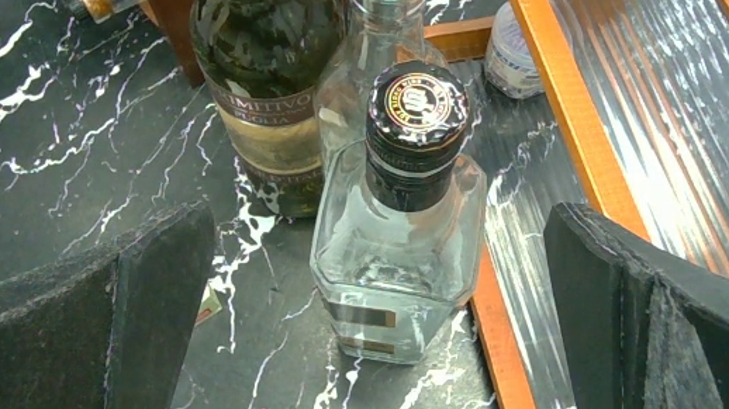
1. Ignoring left-right and up-down, how far ahead of the fingers along the tool axis is the wine bottle at (269, 23)?
A) 13.2cm
B) 25.1cm
C) 6.9cm
A
2. Sideways, where's the wine bottle at (269, 23) compared to the fingertips?
A) 5.4cm to the right
B) 5.4cm to the left
B
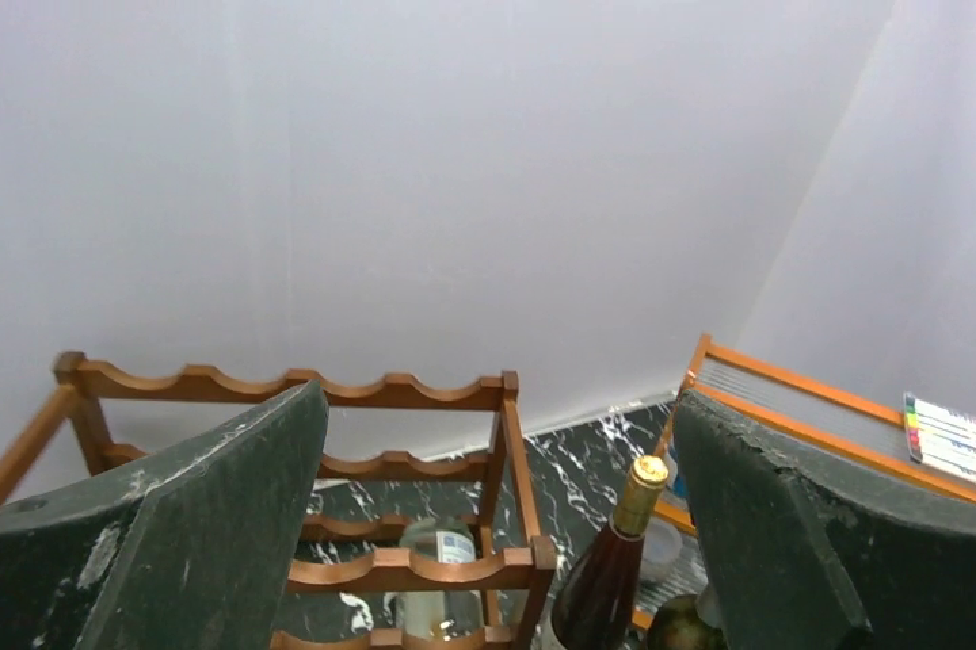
3. Ignoring left-right and up-down, how far ahead of the fingers along the tool axis is the wine bottle at (588, 619)?
A) 15.7cm
B) 9.0cm
C) 5.2cm
C
4. Sideways, where's the wine rack at (393, 569) compared to the fingertips?
A) 7.7cm to the right
B) 7.7cm to the left
B
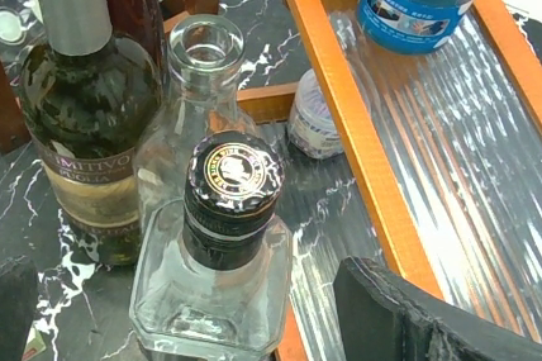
5. Ignoring left-right and up-down, how far ahead of the fingers along the tool axis is the wine bottle at (90, 74)?
A) 25.9cm
B) 52.6cm
C) 107.0cm
D) 12.7cm
D
6. Sideways, where's the wine bottle at (90, 74) compared to the fingertips?
A) 4.9cm to the right
B) 4.9cm to the left
B
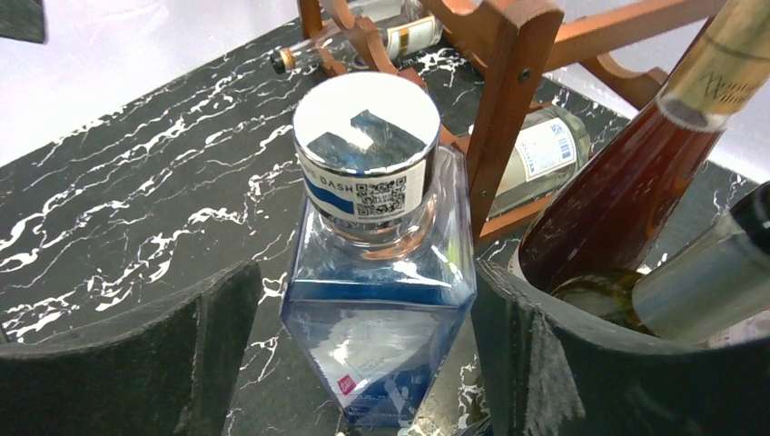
7. Ignoring left-right and up-down, how far ahead of the fingers along the tool axis is the wine rack at (511, 35)?
A) 11.6cm
B) 36.0cm
C) 24.7cm
D) 16.9cm
A
8. Sideways, where's the wine bottle at (592, 233) compared to the fingertips?
A) 13.1cm to the right
B) 13.1cm to the left
A
